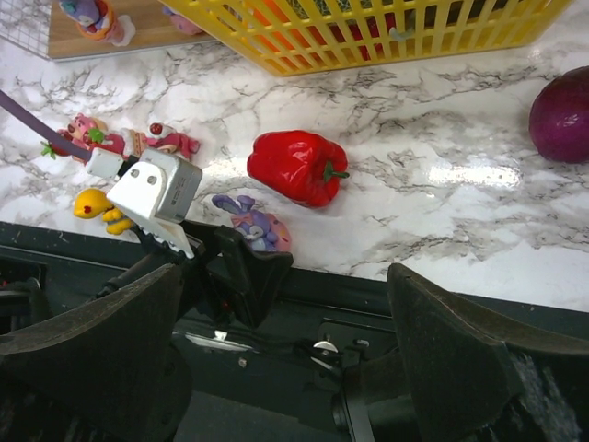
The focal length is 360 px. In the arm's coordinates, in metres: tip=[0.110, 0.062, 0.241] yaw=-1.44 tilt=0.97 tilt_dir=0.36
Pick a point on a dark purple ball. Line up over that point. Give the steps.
Dark purple ball: at (561, 115)
Going straight down, the gripper lands at: (364, 253)
Error right in the picture ~ 0.162 m
Error up in the picture ~ 0.106 m
Picture right, in the arm's axes = (cos(yaw), sin(yaw)) = (cos(-1.44), sin(-1.44)) = (0.130, -0.991)
Picture up, in the arm's axes = (-sin(yaw), cos(yaw)) = (0.991, 0.130)
Move = error right * picture right + error up * picture up = 0.162 * (0.130, -0.991) + 0.106 * (0.991, 0.130) = (0.126, -0.147) m
New position = tip + move = (0.110, 0.062) + (0.126, -0.147) = (0.236, -0.085) m
Length of the move = sqrt(0.126**2 + (-0.147)**2) = 0.194 m
Already lined up (within 0.02 m)? 0.194 >= 0.02, so no
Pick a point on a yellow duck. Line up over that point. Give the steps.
Yellow duck: at (97, 207)
Going straight down, the gripper lands at: (364, 253)
Error right in the picture ~ -0.307 m
Error up in the picture ~ 0.058 m
Picture right, in the arm's axes = (cos(yaw), sin(yaw)) = (cos(-1.44), sin(-1.44)) = (0.130, -0.991)
Picture up, in the arm's axes = (-sin(yaw), cos(yaw)) = (0.991, 0.130)
Move = error right * picture right + error up * picture up = -0.307 * (0.130, -0.991) + 0.058 * (0.991, 0.130) = (0.018, 0.312) m
New position = tip + move = (0.110, 0.062) + (0.018, 0.312) = (0.128, 0.374) m
Length of the move = sqrt(0.018**2 + 0.312**2) = 0.313 m
Already lined up (within 0.02 m)? 0.313 >= 0.02, so no
